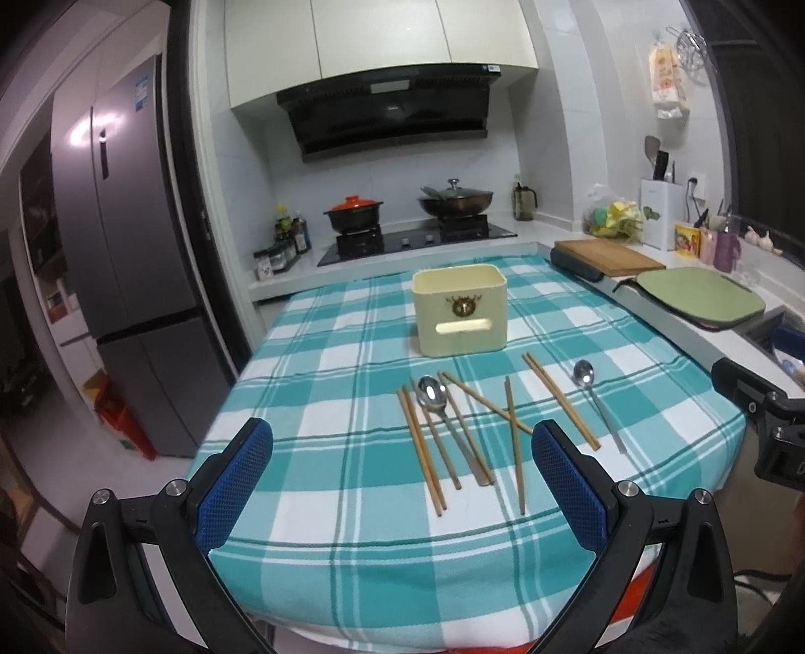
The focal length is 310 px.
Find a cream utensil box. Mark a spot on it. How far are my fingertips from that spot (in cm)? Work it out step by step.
Where the fingertips would meet: pixel (399, 414), depth ≈ 13.1 cm
Cream utensil box: pixel (459, 303), depth ≈ 49.6 cm
Ahead = object depth − fingertip depth = 49.6 − 13.1 = 36.5 cm
Right of the fingertips ≈ 9.7 cm
Down from the fingertips ≈ -8.3 cm
Total distance = √(ahead² + right² + down²) = √(36.5² + 9.7² + (-8.3)²) = 38.7 cm
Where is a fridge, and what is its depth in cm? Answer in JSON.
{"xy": [149, 348], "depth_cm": 100.4}
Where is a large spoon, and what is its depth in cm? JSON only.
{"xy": [582, 371], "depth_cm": 41.2}
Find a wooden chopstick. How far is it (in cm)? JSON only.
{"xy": [529, 359], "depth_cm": 49.4}
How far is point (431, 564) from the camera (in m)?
0.228
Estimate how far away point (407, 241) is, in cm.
110.5
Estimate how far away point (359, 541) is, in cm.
26.0
